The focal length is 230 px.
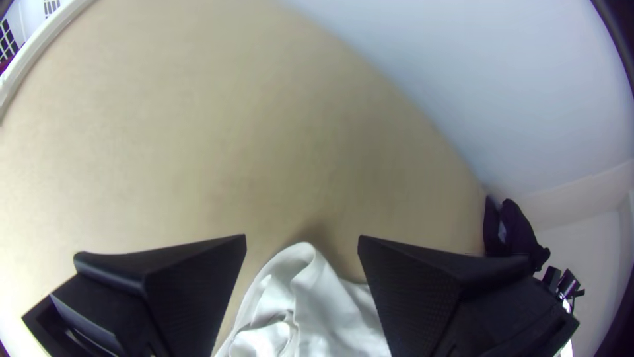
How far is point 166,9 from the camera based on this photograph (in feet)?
0.54

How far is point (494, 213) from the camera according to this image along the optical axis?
0.51 m

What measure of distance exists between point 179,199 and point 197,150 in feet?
0.13

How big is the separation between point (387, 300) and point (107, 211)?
177 mm

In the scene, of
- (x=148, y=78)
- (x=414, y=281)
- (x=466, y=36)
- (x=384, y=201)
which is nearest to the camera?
(x=414, y=281)

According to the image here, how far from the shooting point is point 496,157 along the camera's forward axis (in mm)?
583

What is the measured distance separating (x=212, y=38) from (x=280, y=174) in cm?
15.9

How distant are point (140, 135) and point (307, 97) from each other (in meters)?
0.17

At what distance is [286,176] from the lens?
7.89 inches

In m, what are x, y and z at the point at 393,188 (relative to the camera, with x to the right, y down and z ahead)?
(0.123, 0.007, 0.283)

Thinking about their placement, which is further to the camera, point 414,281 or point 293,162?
point 293,162

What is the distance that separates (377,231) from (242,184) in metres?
0.16

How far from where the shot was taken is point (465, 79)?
1.288 feet

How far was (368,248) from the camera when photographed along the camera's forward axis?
0.10 meters

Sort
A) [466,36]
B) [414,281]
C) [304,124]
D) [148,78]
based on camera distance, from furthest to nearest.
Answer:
[466,36] > [304,124] > [148,78] > [414,281]

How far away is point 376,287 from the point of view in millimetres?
88

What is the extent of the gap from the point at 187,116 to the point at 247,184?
7.5 centimetres

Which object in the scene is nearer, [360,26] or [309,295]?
[309,295]

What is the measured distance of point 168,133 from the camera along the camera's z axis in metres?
0.15

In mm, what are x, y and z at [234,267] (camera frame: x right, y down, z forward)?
(-30, 39, 96)

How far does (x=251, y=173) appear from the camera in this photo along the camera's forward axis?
7.23 inches

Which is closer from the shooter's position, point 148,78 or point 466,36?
point 148,78

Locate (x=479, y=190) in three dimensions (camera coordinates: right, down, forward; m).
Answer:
(0.570, 0.025, 0.562)
